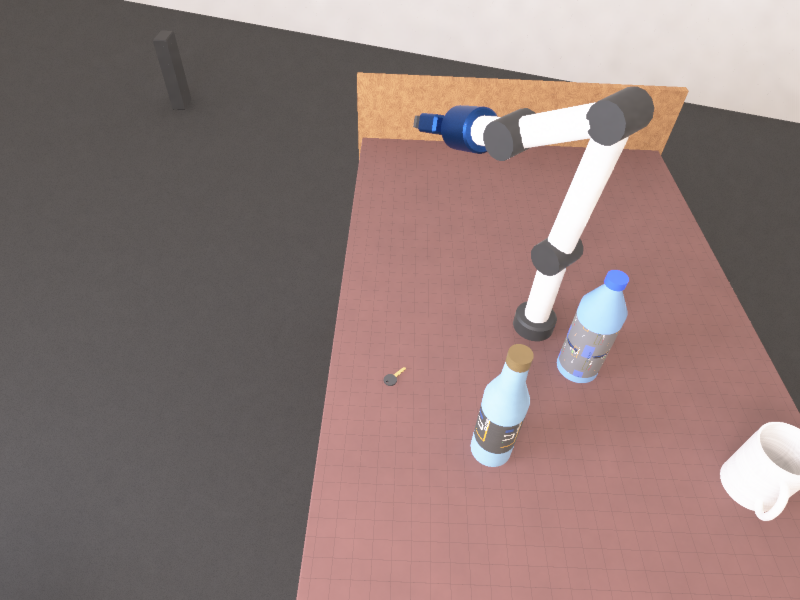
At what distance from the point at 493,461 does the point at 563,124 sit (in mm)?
467

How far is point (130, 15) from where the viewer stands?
347.0 cm

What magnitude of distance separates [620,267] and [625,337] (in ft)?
0.609

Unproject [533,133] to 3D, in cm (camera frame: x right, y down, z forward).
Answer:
(17.3, -21.6, 70.6)

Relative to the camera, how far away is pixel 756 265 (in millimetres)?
2043

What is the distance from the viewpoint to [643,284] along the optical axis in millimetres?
1061

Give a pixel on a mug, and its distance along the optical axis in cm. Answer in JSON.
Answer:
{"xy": [760, 474], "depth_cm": 71.6}

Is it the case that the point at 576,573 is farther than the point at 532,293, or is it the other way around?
the point at 532,293

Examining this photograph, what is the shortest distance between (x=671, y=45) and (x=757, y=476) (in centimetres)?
268.8

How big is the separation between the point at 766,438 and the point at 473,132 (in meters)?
0.597

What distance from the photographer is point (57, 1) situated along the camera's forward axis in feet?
11.780

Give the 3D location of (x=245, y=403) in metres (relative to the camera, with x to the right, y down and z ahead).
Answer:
(-0.445, 0.298, 1.569)

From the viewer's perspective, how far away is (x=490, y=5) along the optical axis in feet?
9.531

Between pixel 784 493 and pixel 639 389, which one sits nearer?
pixel 784 493

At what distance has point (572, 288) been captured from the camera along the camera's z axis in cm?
104.7

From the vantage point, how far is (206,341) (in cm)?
171.7

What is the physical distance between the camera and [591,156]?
0.692 metres

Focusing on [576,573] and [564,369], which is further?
[564,369]
